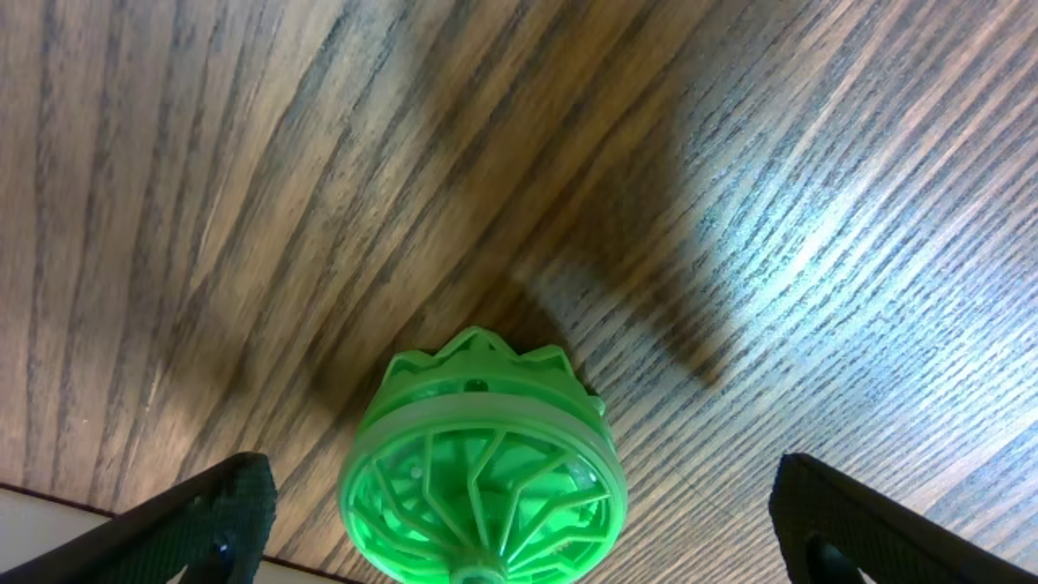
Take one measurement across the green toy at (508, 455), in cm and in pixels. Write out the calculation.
Physical span: about 4.4 cm
Edges: (351, 455), (615, 455)
Span in pixels = 615 - 351 = 264 px
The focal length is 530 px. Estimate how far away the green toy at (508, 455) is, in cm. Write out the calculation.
Depth = focal length * physical span / span in pixels = 530 * 4.4 / 264 = 8.8 cm
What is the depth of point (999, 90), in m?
0.081
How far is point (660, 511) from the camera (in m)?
0.128
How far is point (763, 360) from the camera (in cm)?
10.6
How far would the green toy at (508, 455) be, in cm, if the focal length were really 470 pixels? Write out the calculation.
Depth = focal length * physical span / span in pixels = 470 * 4.4 / 264 = 7.8 cm
